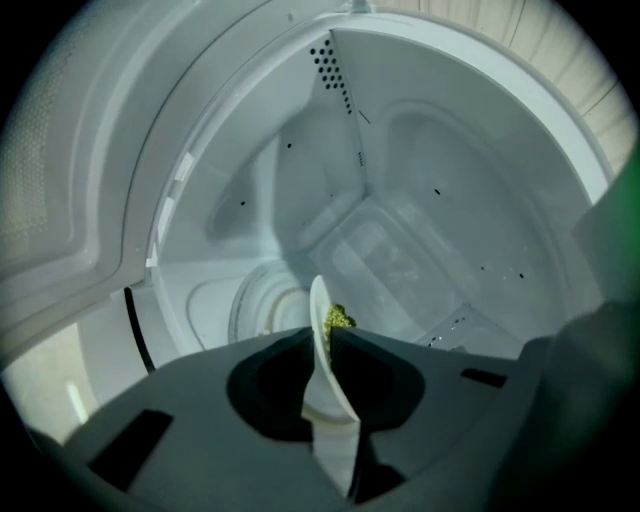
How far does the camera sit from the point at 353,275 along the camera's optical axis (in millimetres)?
280

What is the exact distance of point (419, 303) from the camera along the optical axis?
0.236 m

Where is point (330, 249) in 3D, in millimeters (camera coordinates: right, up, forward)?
(17, 9, 289)

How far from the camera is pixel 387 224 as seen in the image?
25.2 centimetres

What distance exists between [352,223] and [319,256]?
0.089 metres

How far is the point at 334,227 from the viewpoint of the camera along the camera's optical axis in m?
0.277

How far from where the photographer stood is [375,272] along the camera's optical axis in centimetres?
26.9

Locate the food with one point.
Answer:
(338, 319)

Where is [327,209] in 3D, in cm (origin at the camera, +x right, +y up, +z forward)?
(0.9, 6.8, 22.3)

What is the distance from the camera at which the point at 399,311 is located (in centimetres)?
25.0

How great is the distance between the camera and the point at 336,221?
26.5 cm

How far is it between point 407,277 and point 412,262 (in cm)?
2.8

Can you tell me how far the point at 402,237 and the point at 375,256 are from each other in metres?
0.059

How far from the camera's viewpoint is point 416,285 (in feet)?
0.788

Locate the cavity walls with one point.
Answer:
[449, 199]

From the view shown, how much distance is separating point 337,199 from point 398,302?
0.210 m
